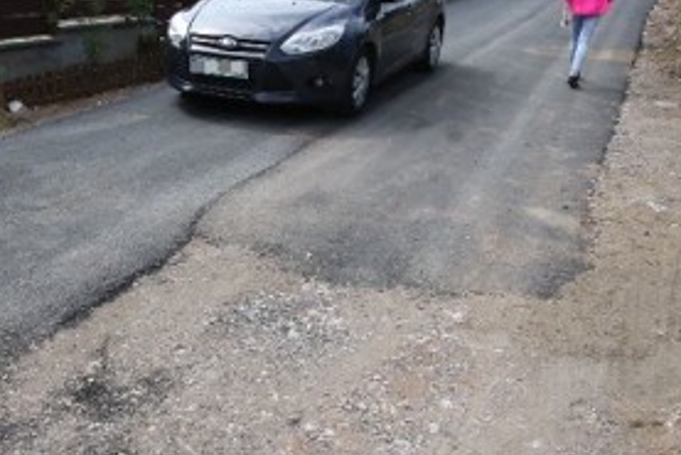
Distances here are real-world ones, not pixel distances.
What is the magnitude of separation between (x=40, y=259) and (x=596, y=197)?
13.5 ft

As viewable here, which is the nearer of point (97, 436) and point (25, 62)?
point (97, 436)

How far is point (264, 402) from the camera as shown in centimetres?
353

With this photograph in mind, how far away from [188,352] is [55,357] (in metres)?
0.60

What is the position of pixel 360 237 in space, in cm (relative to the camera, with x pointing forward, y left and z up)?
(540, -10, -6)

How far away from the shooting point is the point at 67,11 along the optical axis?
9.59 metres

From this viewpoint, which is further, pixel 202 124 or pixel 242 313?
pixel 202 124

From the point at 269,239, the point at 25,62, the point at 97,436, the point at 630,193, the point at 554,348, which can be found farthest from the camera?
the point at 25,62

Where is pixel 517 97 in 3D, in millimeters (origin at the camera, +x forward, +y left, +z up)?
(10135, -2018, 1534)

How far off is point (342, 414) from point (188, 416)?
2.08 feet

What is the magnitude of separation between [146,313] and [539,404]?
1885 mm

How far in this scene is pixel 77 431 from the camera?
10.5ft

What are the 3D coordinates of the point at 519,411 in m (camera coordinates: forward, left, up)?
(3.66, -0.73, -0.77)

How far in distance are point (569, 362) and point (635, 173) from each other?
372 centimetres

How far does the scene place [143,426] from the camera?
3.27 metres

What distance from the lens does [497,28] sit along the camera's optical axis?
53.8 ft

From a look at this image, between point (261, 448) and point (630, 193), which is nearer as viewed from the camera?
point (261, 448)

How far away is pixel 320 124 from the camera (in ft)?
26.8

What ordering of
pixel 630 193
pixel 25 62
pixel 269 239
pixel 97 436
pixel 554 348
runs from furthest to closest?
pixel 25 62 → pixel 630 193 → pixel 269 239 → pixel 554 348 → pixel 97 436

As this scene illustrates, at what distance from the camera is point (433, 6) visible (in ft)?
35.9

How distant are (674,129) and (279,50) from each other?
431cm

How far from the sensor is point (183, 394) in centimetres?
352

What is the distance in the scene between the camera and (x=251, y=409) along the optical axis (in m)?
3.46
